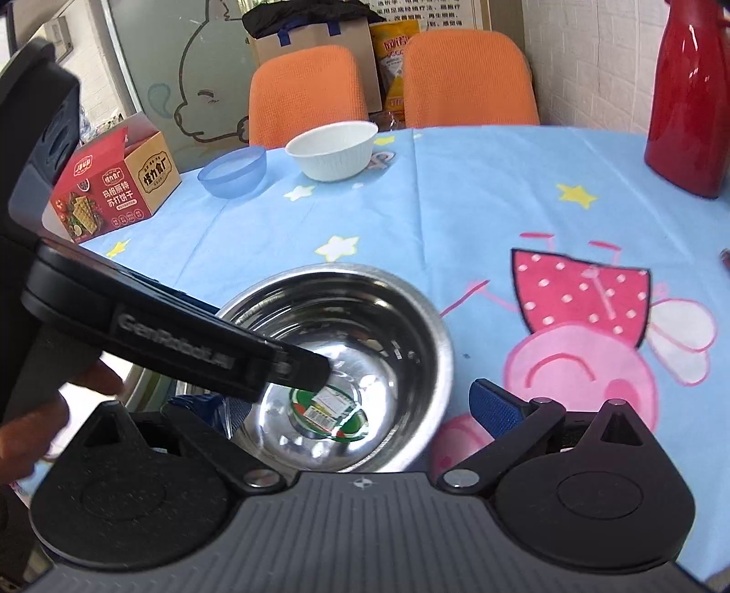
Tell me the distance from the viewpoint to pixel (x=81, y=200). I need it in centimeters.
The camera is 41.7 centimeters from pixel (x=81, y=200).
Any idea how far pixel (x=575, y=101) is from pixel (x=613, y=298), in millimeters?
The distance is about 879 millimeters.
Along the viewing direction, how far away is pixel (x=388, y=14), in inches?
About 38.2 inches.
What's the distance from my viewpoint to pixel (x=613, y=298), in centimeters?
It's roughly 20.4 centimeters from the lens.
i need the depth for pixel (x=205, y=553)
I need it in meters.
I'd say 0.034 meters.
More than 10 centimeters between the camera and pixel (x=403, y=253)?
yes
